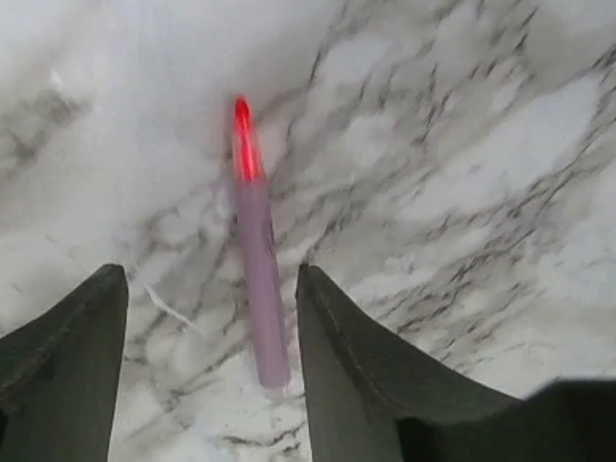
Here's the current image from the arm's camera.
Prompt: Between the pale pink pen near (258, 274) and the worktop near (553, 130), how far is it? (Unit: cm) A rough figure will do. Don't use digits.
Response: Eleven centimetres.

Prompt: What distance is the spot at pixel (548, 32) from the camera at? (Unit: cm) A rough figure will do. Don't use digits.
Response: Twenty centimetres.

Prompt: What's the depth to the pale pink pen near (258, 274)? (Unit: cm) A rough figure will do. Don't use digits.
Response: Twenty-one centimetres.

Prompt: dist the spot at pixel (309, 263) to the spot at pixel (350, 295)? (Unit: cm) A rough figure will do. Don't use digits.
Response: Two centimetres.

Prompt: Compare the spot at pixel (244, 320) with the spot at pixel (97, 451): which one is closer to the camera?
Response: The spot at pixel (97, 451).

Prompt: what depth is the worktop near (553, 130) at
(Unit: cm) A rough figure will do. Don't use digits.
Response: Twenty-one centimetres.

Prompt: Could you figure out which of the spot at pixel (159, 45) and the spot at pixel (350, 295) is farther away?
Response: The spot at pixel (350, 295).

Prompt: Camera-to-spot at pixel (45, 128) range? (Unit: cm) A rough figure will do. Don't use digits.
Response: Nineteen centimetres.

